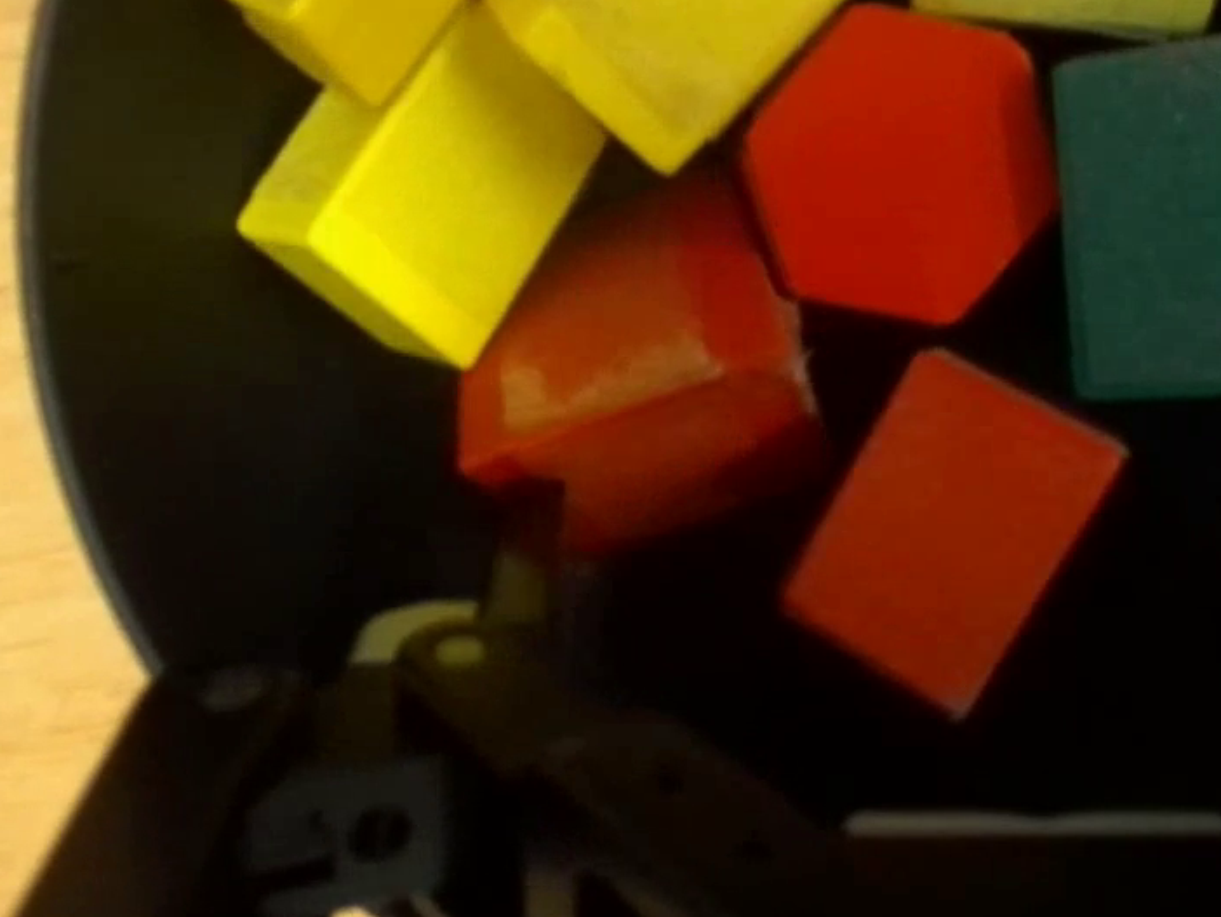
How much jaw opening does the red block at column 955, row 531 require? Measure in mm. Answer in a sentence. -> A gripper closing on the red block at column 955, row 531 needs an opening of about 26 mm.
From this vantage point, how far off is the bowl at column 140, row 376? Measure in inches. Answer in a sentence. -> Seen from the camera, the bowl at column 140, row 376 lies at a depth of 5.1 in.
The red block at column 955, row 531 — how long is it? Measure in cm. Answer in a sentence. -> The span of the red block at column 955, row 531 along its longest direction is 3.6 cm.
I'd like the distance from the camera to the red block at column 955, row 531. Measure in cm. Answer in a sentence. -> The red block at column 955, row 531 sits 14.4 cm from the camera.
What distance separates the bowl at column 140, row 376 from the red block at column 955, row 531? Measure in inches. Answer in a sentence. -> The bowl at column 140, row 376 and the red block at column 955, row 531 are 3.5 in apart.
